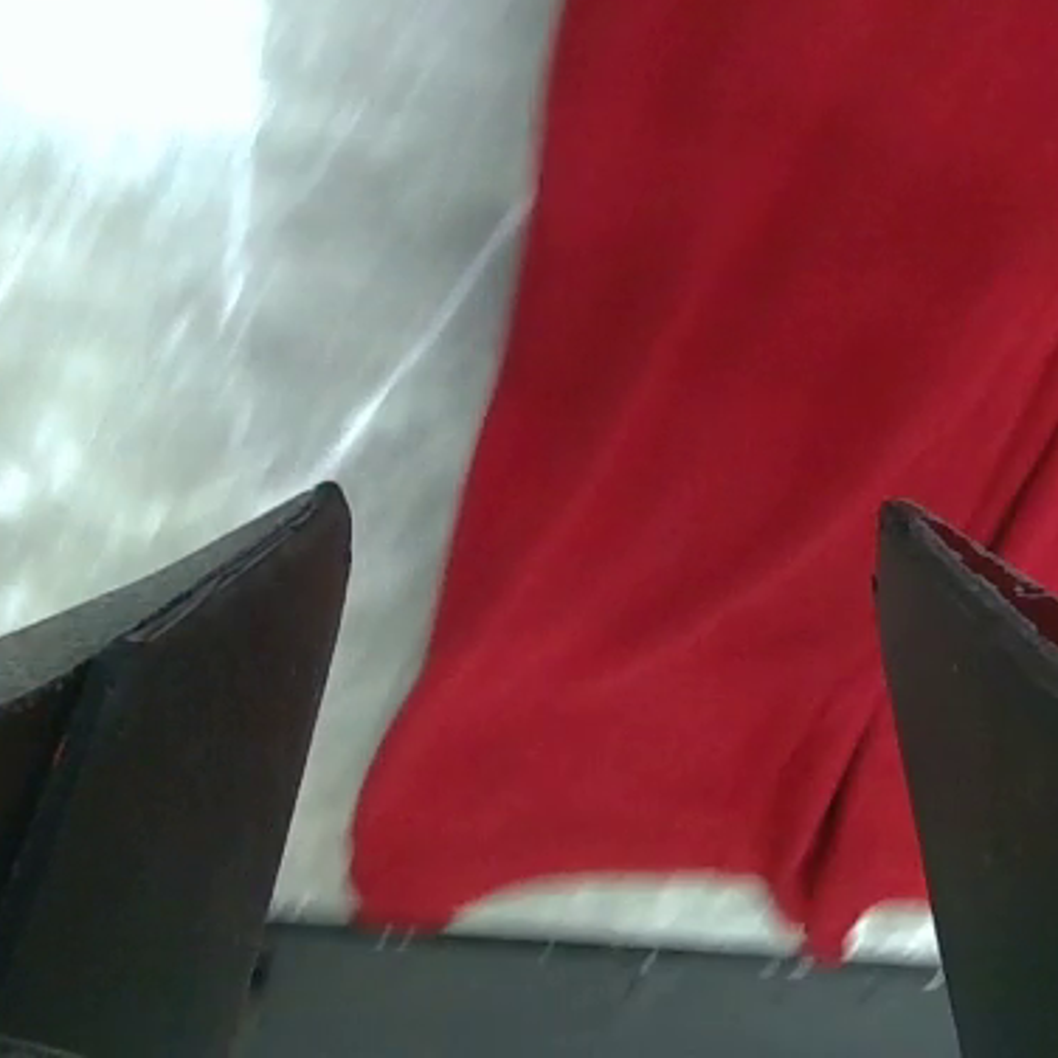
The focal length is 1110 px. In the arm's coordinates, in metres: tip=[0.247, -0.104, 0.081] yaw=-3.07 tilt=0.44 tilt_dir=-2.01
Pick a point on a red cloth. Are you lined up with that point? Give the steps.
Red cloth: pixel (1053, 158)
Going straight down, the gripper lands at: (540, 302)
Offset right in the image ≈ 0.097 m
Offset up in the image ≈ 0.026 m
Image right, in the arm's axes = (cos(yaw), sin(yaw)) = (cos(-3.07), sin(-3.07)) = (-0.997, -0.072)
Image up, in the arm's axes = (-sin(yaw), cos(yaw)) = (0.072, -0.997)
Move = offset right · image right + offset up · image up = 0.097 · (-0.997, -0.072) + 0.026 · (0.072, -0.997) = (-0.095, -0.033) m
New position = tip + move = (0.247, -0.104) + (-0.095, -0.033) = (0.152, -0.137) m
Length of the move = √((-0.095)² + (-0.033)²) = 0.101 m
Lined up (within 0.02 m)? 0.101 ≥ 0.02, so no
